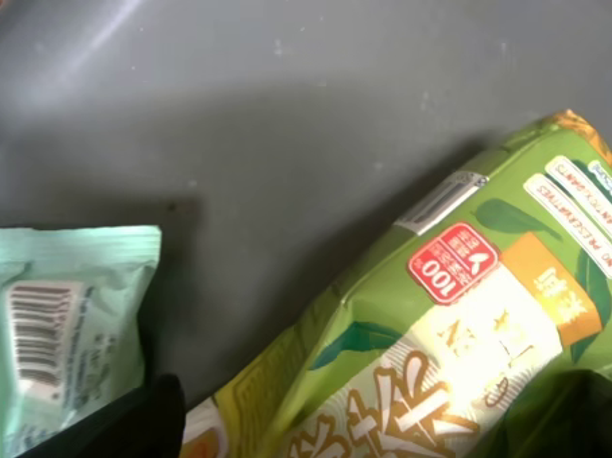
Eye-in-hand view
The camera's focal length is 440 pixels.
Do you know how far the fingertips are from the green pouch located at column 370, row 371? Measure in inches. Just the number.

0.7

